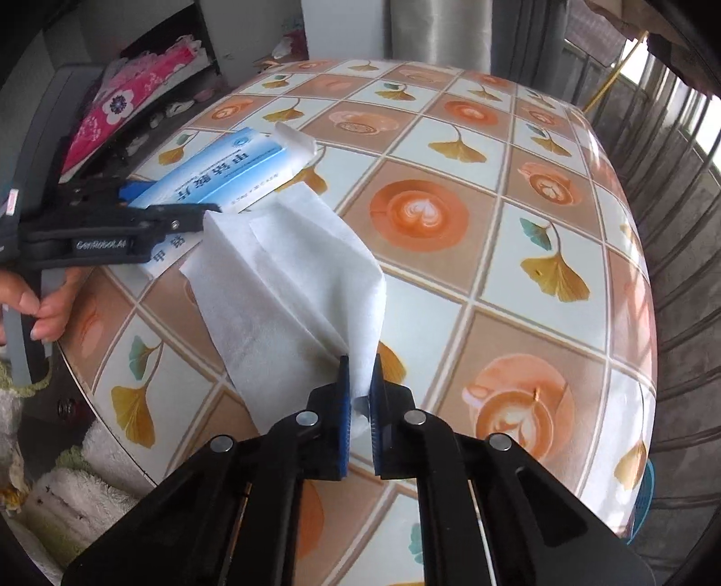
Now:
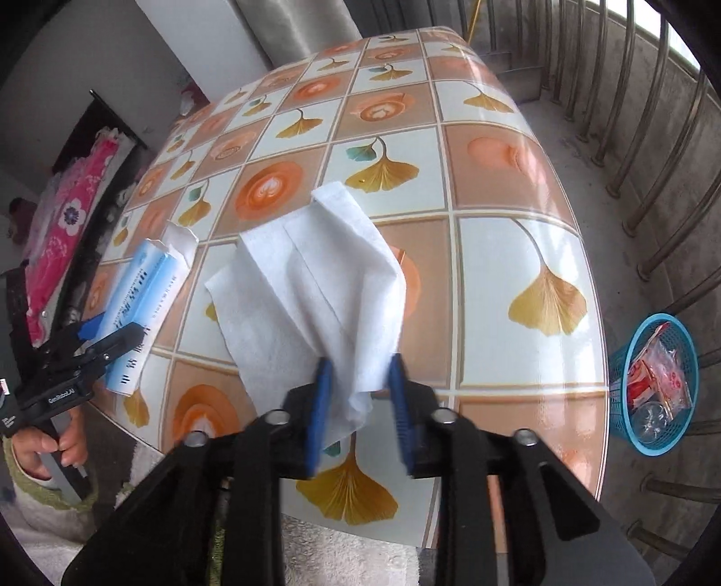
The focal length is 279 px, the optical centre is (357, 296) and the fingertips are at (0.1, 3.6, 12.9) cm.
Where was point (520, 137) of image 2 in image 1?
[649, 293]
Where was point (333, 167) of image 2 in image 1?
[506, 232]
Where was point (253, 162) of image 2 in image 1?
[396, 161]
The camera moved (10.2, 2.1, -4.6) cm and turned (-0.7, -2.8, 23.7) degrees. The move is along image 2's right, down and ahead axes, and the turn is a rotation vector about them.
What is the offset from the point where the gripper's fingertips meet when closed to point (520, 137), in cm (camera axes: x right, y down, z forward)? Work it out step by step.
In image 1: (649, 293)
Lens distortion: too large to triangulate
Depth ≈ 16.8 cm
Right of the camera ≈ 13.1 cm
Down from the camera ≈ -12.8 cm
Offset = (right, down, depth) - fingertips = (13.1, -12.8, 16.8) - (0.1, 3.6, 12.9) = (13.0, -16.4, 3.9) cm
Would closing now pinch that exact spot? no
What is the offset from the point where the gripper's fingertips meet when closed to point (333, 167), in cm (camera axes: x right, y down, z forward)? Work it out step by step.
In image 1: (506, 232)
Lens distortion: too large to triangulate
Depth ≈ 20.5 cm
Right of the camera ≈ -1.9 cm
Down from the camera ≈ -10.4 cm
Offset = (right, down, depth) - fingertips = (-1.9, -10.4, 20.5) - (0.1, 3.6, 12.9) = (-2.0, -14.0, 7.6) cm
Would closing now pinch that exact spot? no
